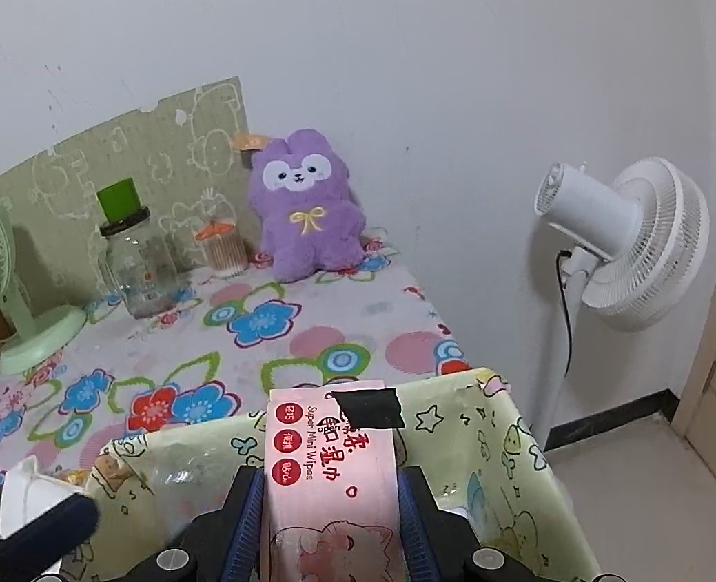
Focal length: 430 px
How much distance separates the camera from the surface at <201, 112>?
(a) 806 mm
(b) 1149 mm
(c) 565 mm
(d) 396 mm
(c) 565 mm
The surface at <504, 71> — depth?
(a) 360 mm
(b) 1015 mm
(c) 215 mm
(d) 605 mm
(d) 605 mm
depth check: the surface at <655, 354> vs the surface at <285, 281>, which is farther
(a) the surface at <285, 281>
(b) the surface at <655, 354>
(b) the surface at <655, 354>
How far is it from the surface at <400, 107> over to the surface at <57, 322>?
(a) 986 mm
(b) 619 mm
(b) 619 mm
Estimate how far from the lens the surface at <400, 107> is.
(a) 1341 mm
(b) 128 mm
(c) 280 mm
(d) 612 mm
(d) 612 mm
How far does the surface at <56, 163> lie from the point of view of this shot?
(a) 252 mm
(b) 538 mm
(b) 538 mm
